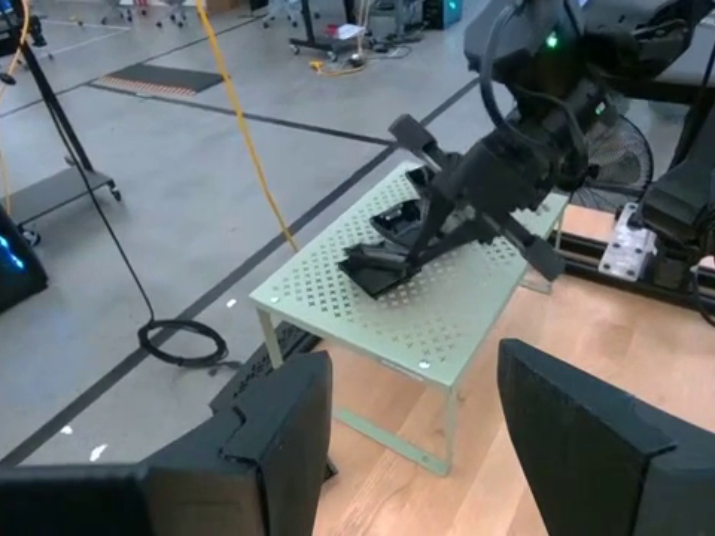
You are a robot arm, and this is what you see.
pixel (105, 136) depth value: 3.57 metres.
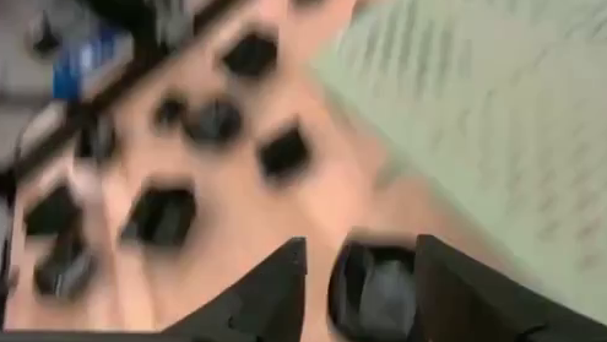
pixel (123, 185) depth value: 0.57 metres.
